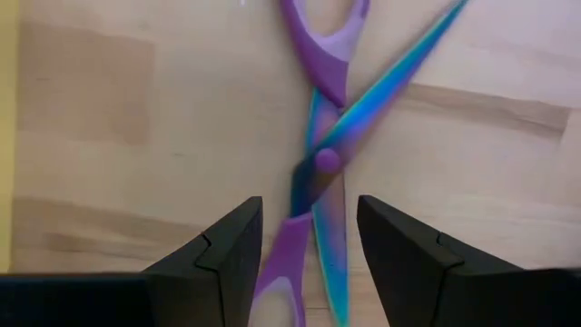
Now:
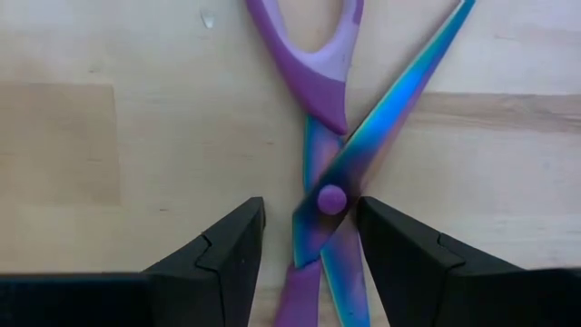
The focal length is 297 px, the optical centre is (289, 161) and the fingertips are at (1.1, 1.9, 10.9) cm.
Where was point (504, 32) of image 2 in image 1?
[484, 41]
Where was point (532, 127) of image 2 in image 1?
[495, 123]
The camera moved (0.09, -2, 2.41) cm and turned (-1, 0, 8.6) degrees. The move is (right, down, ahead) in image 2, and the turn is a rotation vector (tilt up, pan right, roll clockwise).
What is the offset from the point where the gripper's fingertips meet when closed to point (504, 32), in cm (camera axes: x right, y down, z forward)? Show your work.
Same point in image 1: (484, 41)
Lens distortion: small
With the camera's turn undone = (484, 41) rotated by (1, 0, -8.6) degrees = (465, 7)
Disparity in x = 465 − 504 = -39 px
Pixels from centre = 465 − 289 = 176 px
Depth = (focal length × move right − pixels from centre × move ahead) / disparity = (297 × 0.09 − 176 × 2.41) / (-39) = (26.73 − 424.16) / (-39) = -397.43 / (-39) = 10.2 cm
Right of the camera = (x − centre x) × depth / focal length = (504 − 289) × 10.2 / 297 = 7.4 cm
Down from the camera = (y − centre y) × depth / focal length = (32 − 161) × 10.2 / 297 = -4.4 cm
Offset = (right, down, depth) − fingertips = (7.4, -4.4, 10.2) − (1.1, 1.9, 10.9) = (6.3, -6.3, -0.7) cm
If I closed now, would that point be between the fingertips? no
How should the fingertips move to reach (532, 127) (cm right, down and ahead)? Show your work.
Same point in image 1: (495, 123)
Lens distortion: small
With the camera's turn undone = (495, 123) rotated by (1, 0, -8.6) degrees = (487, 87)
Disparity in x = 487 − 532 = -45 px
Pixels from centre = 487 − 289 = 198 px
Depth = (focal length × move right − pixels from centre × move ahead) / disparity = (297 × 0.09 − 198 × 2.41) / (-45) = (26.73 − 477.18) / (-45) = -450.45 / (-45) = 10.0 cm
Right of the camera = (x − centre x) × depth / focal length = (532 − 289) × 10.0 / 297 = 8.2 cm
Down from the camera = (y − centre y) × depth / focal length = (127 − 161) × 10.0 / 297 = -1.1 cm
Offset = (right, down, depth) − fingertips = (8.2, -1.1, 10.0) − (1.1, 1.9, 10.9) = (7.1, -3.0, -0.9) cm
If I closed now, would that point be between the fingertips? no
